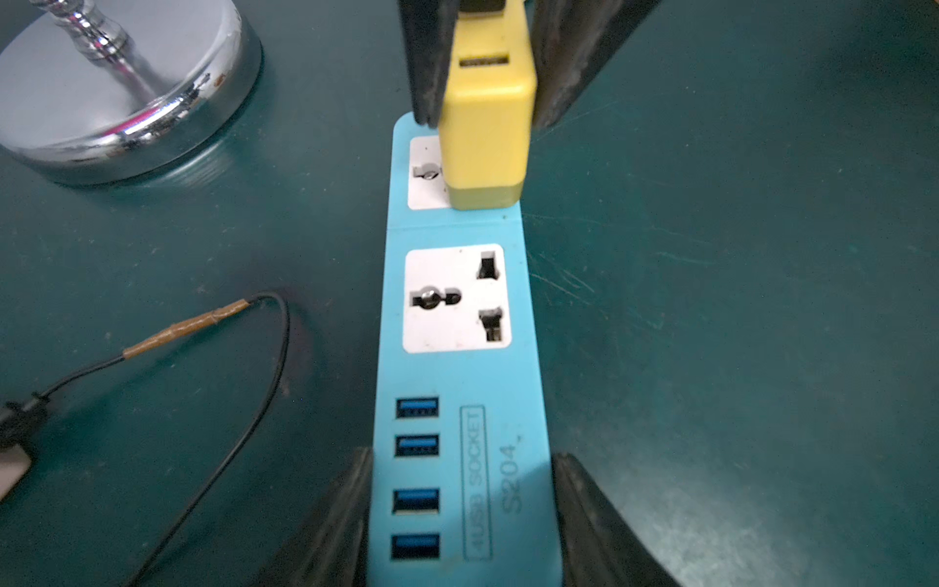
fingertip approach distance the yellow plug adapter seen at (484, 129): 1.0 inches
the yellow plug adapter seen at (484, 129) L-R distance from jaws: 0.2 inches to the right
